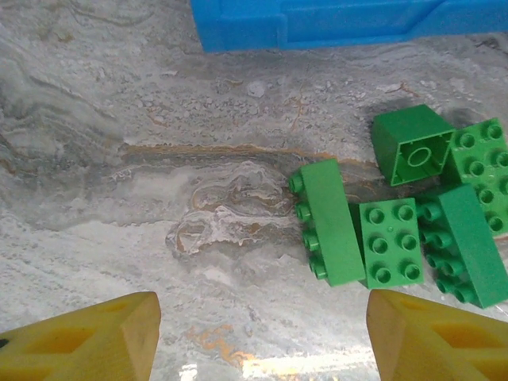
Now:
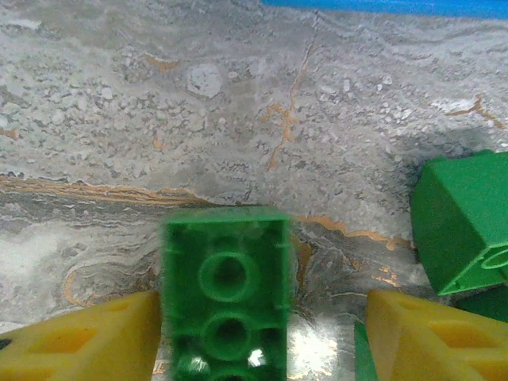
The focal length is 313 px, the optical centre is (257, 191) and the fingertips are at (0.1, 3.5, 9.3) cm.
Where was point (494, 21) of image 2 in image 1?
[403, 42]
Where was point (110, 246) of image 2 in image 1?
[214, 177]
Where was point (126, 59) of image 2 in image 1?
[217, 83]
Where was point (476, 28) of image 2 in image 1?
[395, 47]
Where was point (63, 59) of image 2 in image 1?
[187, 86]
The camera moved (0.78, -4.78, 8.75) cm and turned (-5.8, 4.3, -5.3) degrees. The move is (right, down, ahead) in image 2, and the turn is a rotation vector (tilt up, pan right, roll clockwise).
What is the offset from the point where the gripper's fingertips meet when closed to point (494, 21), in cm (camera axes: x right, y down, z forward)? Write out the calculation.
Match in image 1: (403, 42)
Lens distortion: small
With the camera's turn undone = (403, 42) rotated by (5.8, -4.3, 5.3) degrees = (397, 21)
Disparity in x = 397 - 494 = -97 px
Pixels from centre = 397 - 257 = 140 px
Depth = (focal length * move right - pixels from centre * move ahead) / disparity = (313 * 0.78 - 140 * 8.75) / (-97) = (244.14 - 1225) / (-97) = -980.86 / (-97) = 10.1 cm
Right of the camera = (x - centre x) * depth / focal length = (494 - 257) * 10.1 / 313 = 7.6 cm
Down from the camera = (y - centre y) * depth / focal length = (21 - 191) * 10.1 / 313 = -5.5 cm
From the fingertips = (right, down, depth) - fingertips = (7.6, -5.5, 10.1) - (0.1, 3.5, 9.3) = (7.5, -9.0, 0.8) cm
Would closing now pinch that exact spot? no
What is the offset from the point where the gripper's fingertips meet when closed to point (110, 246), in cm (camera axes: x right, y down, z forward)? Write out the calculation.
Match in image 1: (214, 177)
Lens distortion: small
With the camera's turn undone = (214, 177) rotated by (5.8, -4.3, 5.3) degrees = (192, 139)
Disparity in y = 139 - 246 = -107 px
Pixels from centre = 139 - 191 = -52 px
Depth = (focal length * move down - pixels from centre * move ahead) / disparity = (313 * (-4.78) - (-52) * 8.75) / (-107) = (-1496.14 - (-455)) / (-107) = -1041.14 / (-107) = 9.7 cm
Right of the camera = (x - centre x) * depth / focal length = (110 - 257) * 9.7 / 313 = -4.6 cm
Down from the camera = (y - centre y) * depth / focal length = (246 - 191) * 9.7 / 313 = 1.7 cm
From the fingertips = (right, down, depth) - fingertips = (-4.6, 1.7, 9.7) - (0.1, 3.5, 9.3) = (-4.7, -1.8, 0.4) cm
Would closing now pinch that exact spot? maybe
